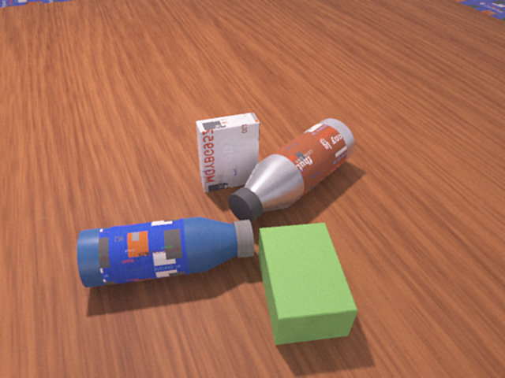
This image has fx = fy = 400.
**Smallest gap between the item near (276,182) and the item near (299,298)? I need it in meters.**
0.02 meters.

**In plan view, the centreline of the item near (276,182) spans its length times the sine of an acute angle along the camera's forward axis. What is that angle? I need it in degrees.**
47 deg.

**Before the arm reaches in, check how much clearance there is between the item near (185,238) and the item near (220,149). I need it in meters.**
0.06 meters.

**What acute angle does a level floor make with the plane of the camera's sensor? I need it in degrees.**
48 deg.

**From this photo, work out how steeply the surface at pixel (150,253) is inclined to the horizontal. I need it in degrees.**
45 deg.

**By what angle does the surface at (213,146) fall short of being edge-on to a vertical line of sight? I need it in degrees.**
0 deg.

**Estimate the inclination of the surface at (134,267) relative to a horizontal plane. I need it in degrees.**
70 deg.

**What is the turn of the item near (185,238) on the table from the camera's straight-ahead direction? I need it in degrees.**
78 deg.

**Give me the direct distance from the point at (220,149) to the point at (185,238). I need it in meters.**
0.10 meters.

